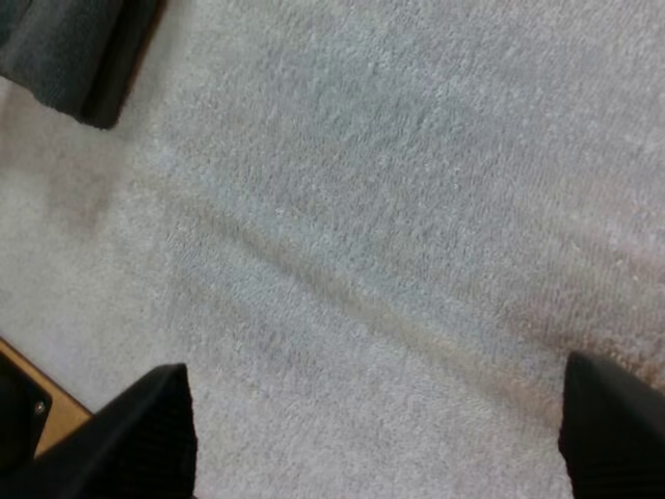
Input: How far away does the point at [86, 342] sit from the point where this was shot? A rough figure will do.
Output: 17 in.
Input: How far away does the point at [473, 230] sit from the point where this was shot? A rough figure will do.
Output: 12 in.
Input: How far away does the point at [531, 346] sit from the point where this was shot? A rough figure will do.
Output: 11 in.
Input: How far away does the point at [342, 463] sit from the point where this was shot? A rough figure will do.
Output: 13 in.
Input: How far away does the point at [485, 458] sit from the point where this was shot? A rough figure will do.
Output: 11 in.
Input: How far away does the point at [639, 300] sit from the point where this was shot? A rough figure will do.
Output: 10 in.
Input: Can you tell how far the point at [7, 93] is from the camera? A rough figure will do.
Output: 20 in.
